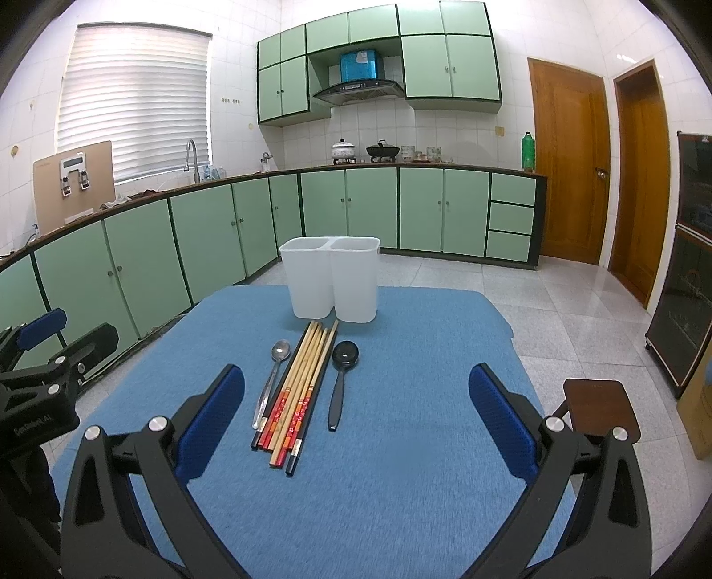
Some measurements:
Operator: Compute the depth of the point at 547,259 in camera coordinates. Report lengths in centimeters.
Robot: 208.5
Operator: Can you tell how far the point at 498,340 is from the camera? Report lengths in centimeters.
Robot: 35.7
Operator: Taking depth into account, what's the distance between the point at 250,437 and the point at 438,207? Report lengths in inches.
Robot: 80.3
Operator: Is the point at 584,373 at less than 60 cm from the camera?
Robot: Nope.
